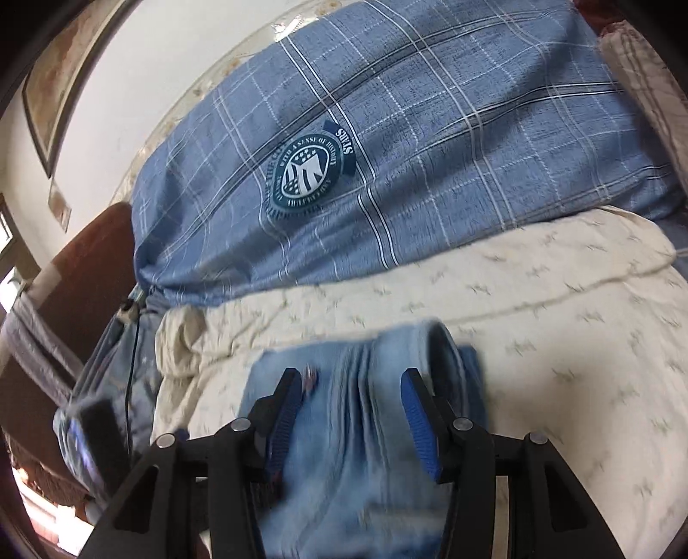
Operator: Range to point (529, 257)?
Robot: 22.8 cm.
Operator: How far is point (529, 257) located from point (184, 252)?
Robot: 58.9 cm.
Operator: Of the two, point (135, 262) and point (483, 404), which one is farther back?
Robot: Point (135, 262).
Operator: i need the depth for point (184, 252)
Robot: 47.0 cm.
